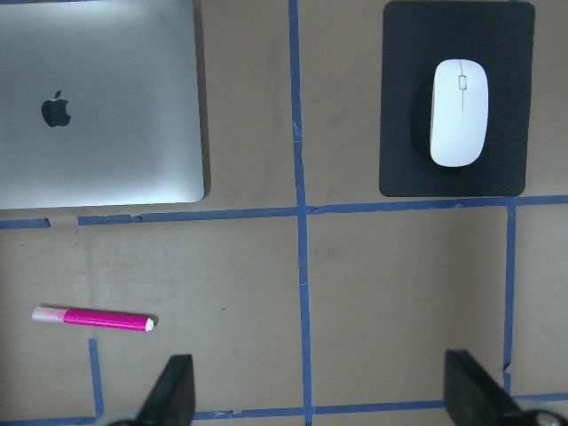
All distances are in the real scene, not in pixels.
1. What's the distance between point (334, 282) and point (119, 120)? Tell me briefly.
Straight-line distance, point (334, 282) to point (119, 120): 297 millimeters.
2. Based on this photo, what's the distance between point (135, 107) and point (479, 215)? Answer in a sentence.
A string stretched from point (135, 107) to point (479, 215) would measure 399 millimeters.
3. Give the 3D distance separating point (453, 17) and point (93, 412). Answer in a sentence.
In the real scene, point (453, 17) and point (93, 412) are separated by 608 millimeters, point to point.
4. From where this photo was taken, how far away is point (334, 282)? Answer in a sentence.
The photo places point (334, 282) at a depth of 475 millimeters.
